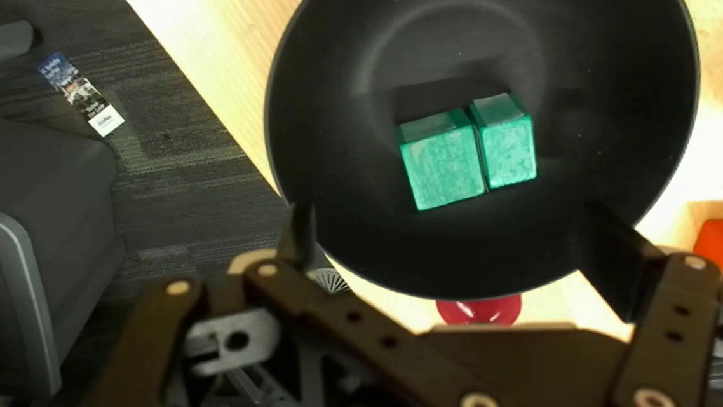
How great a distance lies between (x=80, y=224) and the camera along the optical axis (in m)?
1.11

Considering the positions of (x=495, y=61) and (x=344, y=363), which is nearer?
(x=344, y=363)

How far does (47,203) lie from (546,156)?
1.07 metres

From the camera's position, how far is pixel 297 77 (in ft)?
0.67

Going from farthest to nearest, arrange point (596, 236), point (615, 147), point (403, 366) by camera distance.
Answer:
point (615, 147) > point (596, 236) > point (403, 366)

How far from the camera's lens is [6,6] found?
1075 mm

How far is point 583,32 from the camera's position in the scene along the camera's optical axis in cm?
20.9

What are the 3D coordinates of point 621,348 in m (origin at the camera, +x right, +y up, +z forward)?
(0.043, -0.024, 0.077)

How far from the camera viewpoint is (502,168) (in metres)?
0.23

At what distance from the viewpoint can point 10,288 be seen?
0.97 metres

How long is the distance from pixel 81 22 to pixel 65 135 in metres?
0.28

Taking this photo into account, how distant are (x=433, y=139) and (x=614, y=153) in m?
0.08

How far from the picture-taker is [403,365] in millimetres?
74

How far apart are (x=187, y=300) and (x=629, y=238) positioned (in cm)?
11.6

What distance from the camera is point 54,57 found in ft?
3.70

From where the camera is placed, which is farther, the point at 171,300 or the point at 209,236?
the point at 209,236

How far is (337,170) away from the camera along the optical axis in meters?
0.24

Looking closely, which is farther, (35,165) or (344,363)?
(35,165)

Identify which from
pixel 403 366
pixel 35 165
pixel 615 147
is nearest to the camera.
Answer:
pixel 403 366

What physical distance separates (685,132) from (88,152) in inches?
49.74

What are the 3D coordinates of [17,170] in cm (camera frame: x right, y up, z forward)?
(-74.6, 7.2, 102.5)

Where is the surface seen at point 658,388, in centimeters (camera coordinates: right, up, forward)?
(4.4, -2.7, 6.9)

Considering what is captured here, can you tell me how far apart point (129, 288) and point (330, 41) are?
1.49 m
